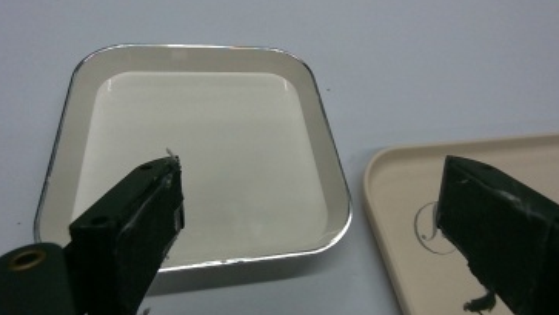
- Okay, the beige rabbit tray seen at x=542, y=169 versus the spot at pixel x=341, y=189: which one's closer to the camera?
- the spot at pixel x=341, y=189
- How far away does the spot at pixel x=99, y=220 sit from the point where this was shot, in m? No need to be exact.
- 0.07m
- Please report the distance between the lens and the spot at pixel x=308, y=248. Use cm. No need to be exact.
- 18cm
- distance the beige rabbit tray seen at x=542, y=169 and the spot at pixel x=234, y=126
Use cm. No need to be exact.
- 23cm
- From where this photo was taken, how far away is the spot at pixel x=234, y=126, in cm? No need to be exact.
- 22cm
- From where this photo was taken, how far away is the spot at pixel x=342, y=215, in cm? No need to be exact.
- 19cm
